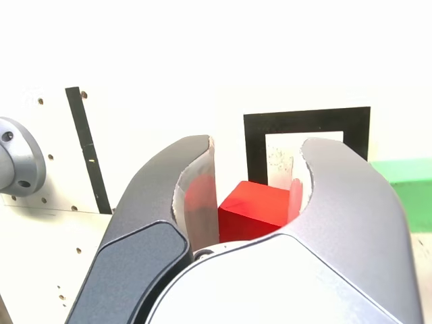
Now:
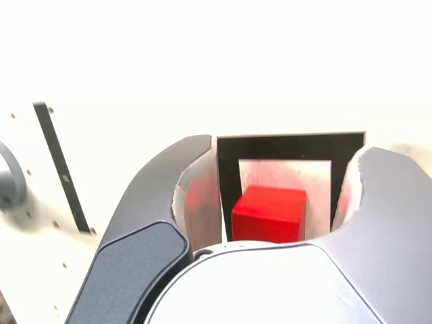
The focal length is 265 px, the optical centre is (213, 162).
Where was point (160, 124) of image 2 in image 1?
[195, 105]
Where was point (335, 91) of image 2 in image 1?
[348, 75]
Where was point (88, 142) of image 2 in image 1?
[120, 125]
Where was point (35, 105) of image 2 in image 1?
[67, 90]
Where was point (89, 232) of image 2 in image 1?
[111, 213]
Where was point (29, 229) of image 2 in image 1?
[42, 216]
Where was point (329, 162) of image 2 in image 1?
[341, 132]
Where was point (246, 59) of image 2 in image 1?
[276, 50]
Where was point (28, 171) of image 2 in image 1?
[49, 156]
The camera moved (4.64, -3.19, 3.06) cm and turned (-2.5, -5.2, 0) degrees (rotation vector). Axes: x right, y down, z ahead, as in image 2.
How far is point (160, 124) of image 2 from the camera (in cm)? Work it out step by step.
Same point in image 1: (195, 105)
Lens distortion: small
With the camera's turn undone = (195, 105) rotated by (2.5, 5.2, 0) degrees = (219, 93)
Shift in x = 219 - 160 = 59 px
Pixels from centre = 219 - 213 = 6 px
Depth = (focal length * move right - pixels from centre * move ahead) / shift = (265 * 4.64 - 6 * 3.06) / 59 = (1229.6 - 18.36) / 59 = 1211.24 / 59 = 20.5 cm
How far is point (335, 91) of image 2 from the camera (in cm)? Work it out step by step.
Same point in image 1: (348, 75)
Lens distortion: small
With the camera's turn undone = (348, 75) rotated by (2.5, 5.2, 0) degrees = (382, 57)
Shift in x = 382 - 335 = 47 px
Pixels from centre = 382 - 213 = 169 px
Depth = (focal length * move right - pixels from centre * move ahead) / shift = (265 * 4.64 - 169 * 3.06) / 47 = (1229.6 - 517.14) / 47 = 712.46 / 47 = 15.2 cm
